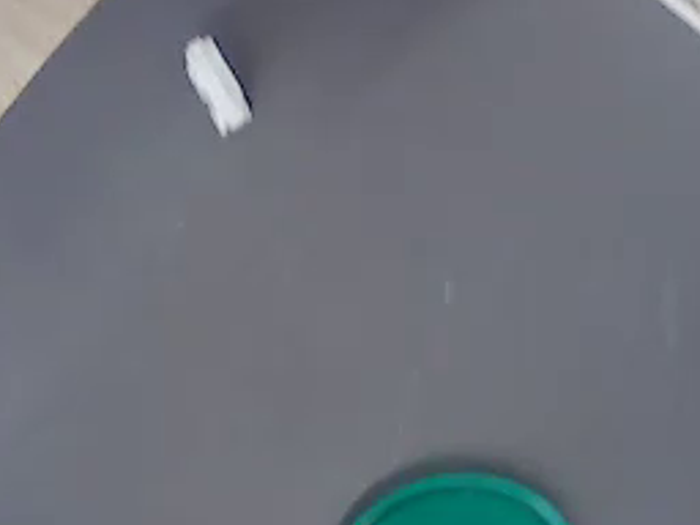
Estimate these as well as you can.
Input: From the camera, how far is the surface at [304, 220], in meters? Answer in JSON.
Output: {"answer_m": 0.255}
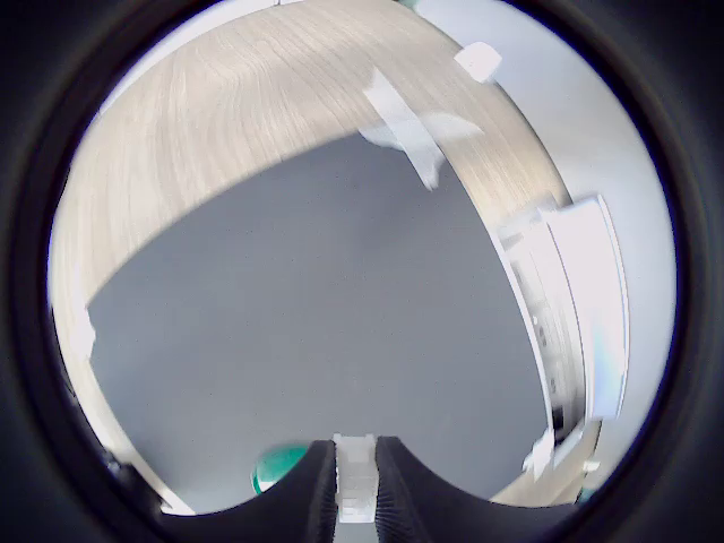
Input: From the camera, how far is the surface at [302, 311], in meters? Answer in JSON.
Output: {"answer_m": 0.200}
